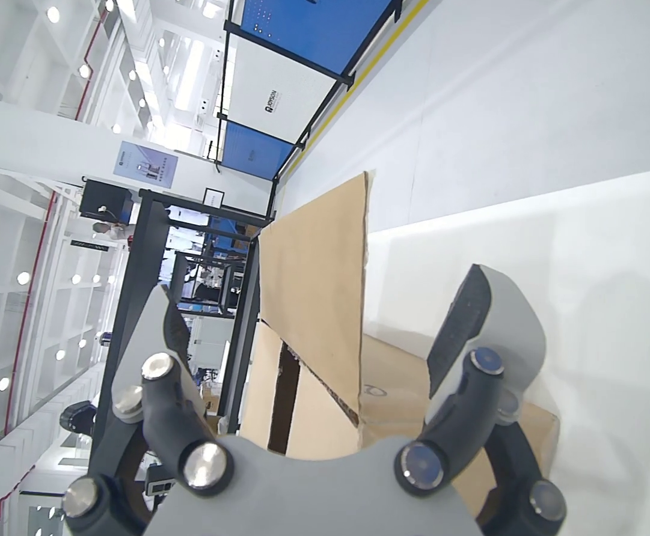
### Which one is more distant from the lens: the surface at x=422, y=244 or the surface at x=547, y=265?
surface at x=422, y=244

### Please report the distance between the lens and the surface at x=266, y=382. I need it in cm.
34.2

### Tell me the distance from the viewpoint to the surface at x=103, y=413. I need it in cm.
70.3

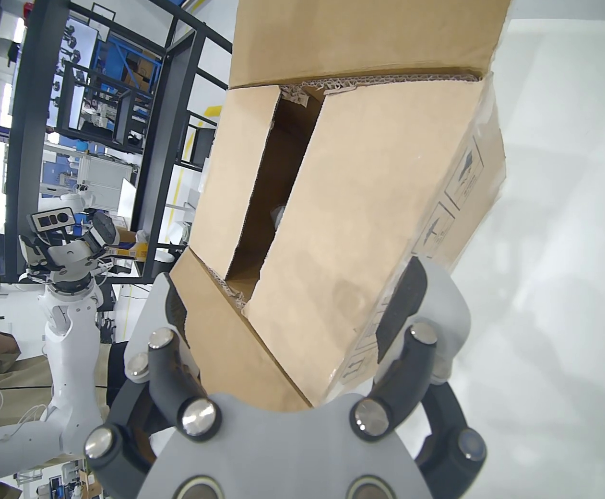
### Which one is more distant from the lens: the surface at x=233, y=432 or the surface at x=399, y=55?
surface at x=399, y=55

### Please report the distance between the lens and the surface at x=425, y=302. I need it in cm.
7.3

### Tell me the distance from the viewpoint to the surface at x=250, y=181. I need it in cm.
25.7

